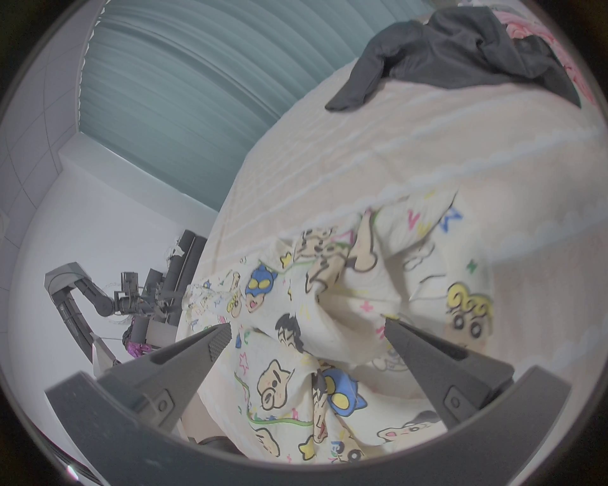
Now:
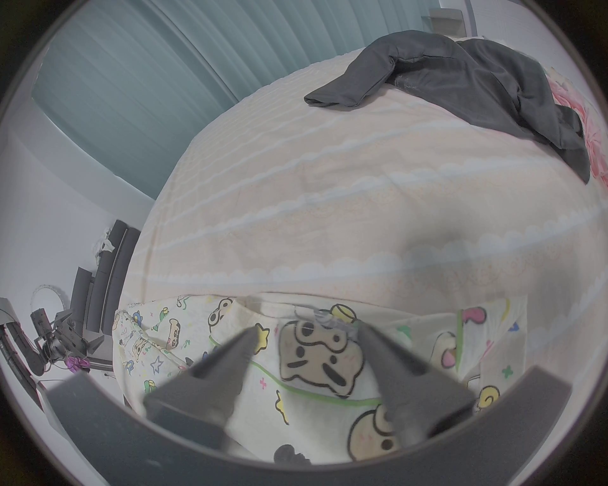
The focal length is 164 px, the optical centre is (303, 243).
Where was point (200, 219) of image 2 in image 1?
[258, 209]
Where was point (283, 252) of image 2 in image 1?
[308, 212]
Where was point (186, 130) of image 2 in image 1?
[239, 149]
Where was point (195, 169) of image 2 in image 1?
[252, 178]
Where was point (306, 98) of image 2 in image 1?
[326, 107]
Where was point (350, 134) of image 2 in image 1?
[354, 128]
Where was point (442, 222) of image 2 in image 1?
[407, 167]
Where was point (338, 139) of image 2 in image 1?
[346, 134]
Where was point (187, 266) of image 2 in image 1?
[248, 240]
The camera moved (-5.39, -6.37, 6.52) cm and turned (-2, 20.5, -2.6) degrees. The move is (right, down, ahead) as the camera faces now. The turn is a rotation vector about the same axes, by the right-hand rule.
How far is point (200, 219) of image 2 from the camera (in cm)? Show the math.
Same point in image 1: (258, 209)
Lens distortion: too large to triangulate
Estimated depth ≈ 26.6 cm
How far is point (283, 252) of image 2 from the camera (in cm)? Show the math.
Same point in image 1: (308, 212)
Lens distortion: small
Corrected for the turn = (308, 212) rotated by (2, -20.5, 2.6) degrees = (249, 203)
Parallax in y = 203 − 252 = -49 px
Pixels from centre = 203 − 243 = -40 px
Depth = (focal length × move down − pixels from centre × move ahead) / parallax = (164 × (-6.37) − (-40) × 6.52) / (-49) = (-1044.68 − (-260.8)) / (-49) = -783.88 / (-49) = 16.0 cm
